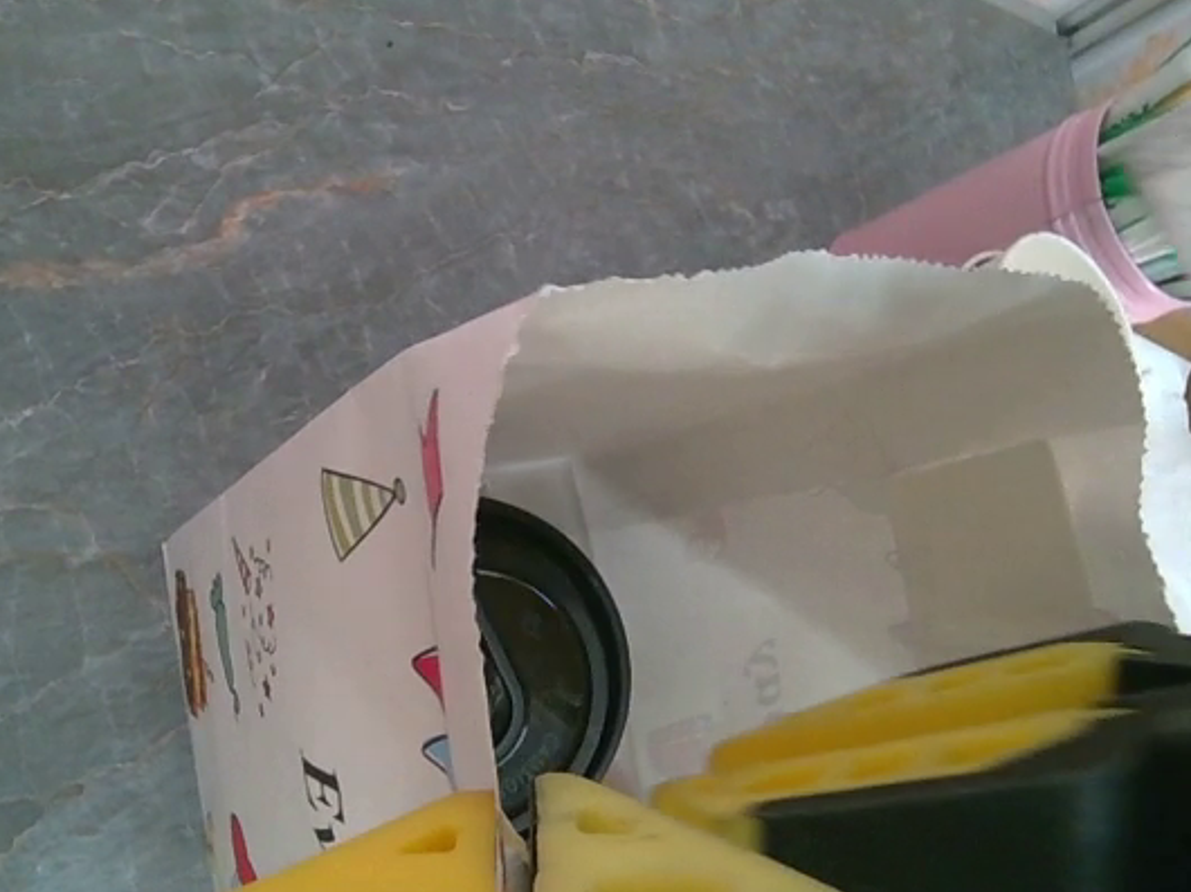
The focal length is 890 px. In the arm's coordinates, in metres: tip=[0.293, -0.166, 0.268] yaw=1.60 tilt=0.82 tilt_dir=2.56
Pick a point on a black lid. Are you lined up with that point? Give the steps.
Black lid: at (553, 632)
Spot straight below the gripper: (365, 778)
Error right in the picture ~ 0.065 m
Error up in the picture ~ 0.024 m
Picture right, in the arm's axes = (cos(yaw), sin(yaw)) = (cos(1.60), sin(1.60)) = (-0.029, 1.000)
Picture up, in the arm's axes = (-sin(yaw), cos(yaw)) = (-1.000, -0.029)
Move = error right * picture right + error up * picture up = 0.065 * (-0.029, 1.000) + 0.024 * (-1.000, -0.029) = (-0.026, 0.064) m
Target = tip + move = (0.293, -0.166) + (-0.026, 0.064) = (0.267, -0.102) m
Distance to move = sqrt((-0.026)**2 + 0.064**2) = 0.069 m
Lined up (within 0.02 m)? 0.069 >= 0.02, so no
